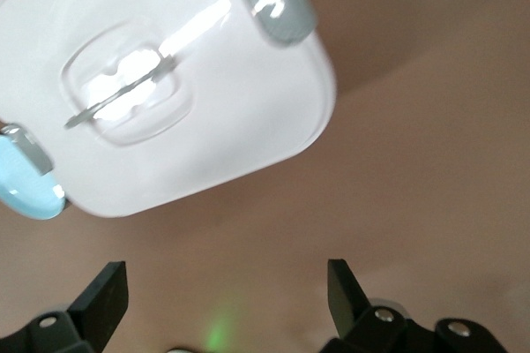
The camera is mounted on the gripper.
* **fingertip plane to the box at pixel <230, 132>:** 0.144 meters
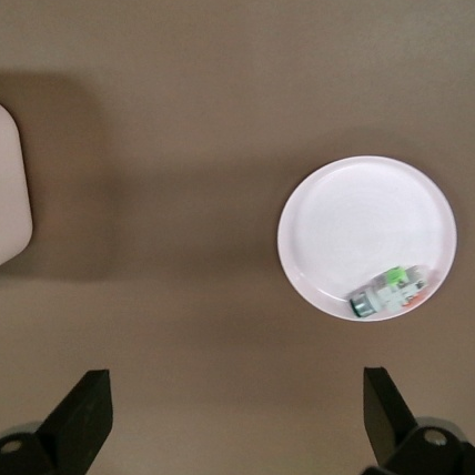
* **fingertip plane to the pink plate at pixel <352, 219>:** 0.307 meters
